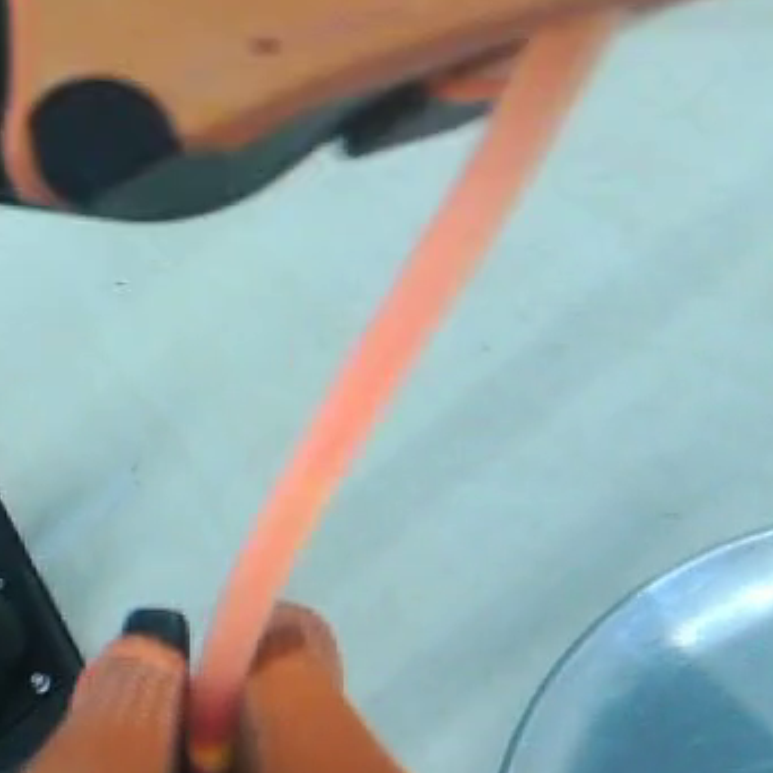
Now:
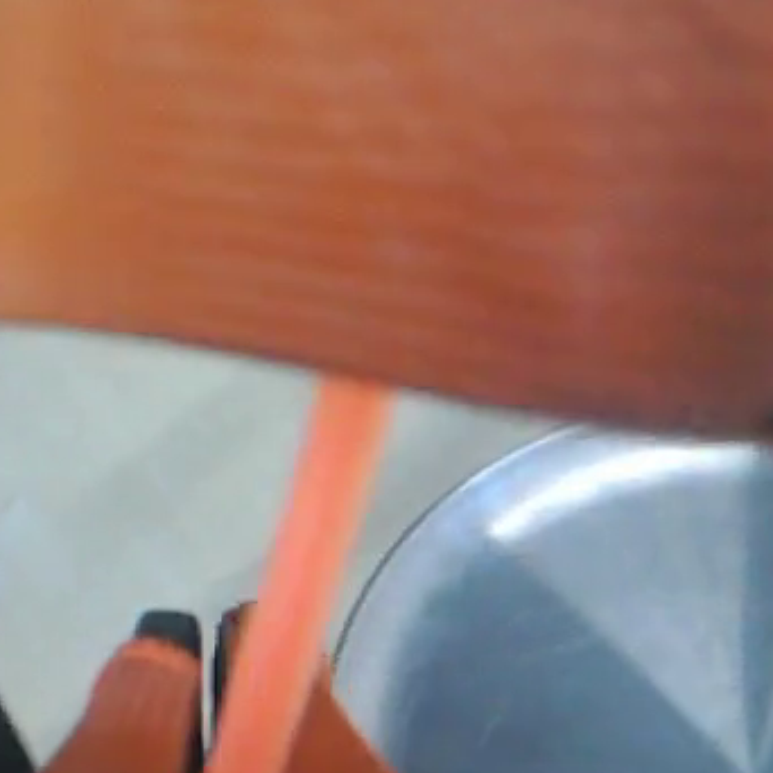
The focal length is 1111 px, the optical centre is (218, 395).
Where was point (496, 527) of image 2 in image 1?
[673, 638]
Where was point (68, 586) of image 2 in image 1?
hidden
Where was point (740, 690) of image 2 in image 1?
out of view
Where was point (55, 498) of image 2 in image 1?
[212, 609]
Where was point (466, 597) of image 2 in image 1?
[639, 716]
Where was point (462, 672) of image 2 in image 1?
out of view
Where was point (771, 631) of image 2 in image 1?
out of view
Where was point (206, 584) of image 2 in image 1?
[365, 698]
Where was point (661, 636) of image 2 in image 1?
out of view
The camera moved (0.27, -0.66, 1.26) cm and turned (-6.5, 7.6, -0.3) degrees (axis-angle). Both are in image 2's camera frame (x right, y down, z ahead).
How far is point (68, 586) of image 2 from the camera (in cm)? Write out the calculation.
In image 1: hidden, so can't triangulate
Depth by eye ≈ 47.4 cm
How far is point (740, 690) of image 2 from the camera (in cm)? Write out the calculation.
In image 1: out of view, so can't triangulate
Depth by eye ≈ 35.3 cm
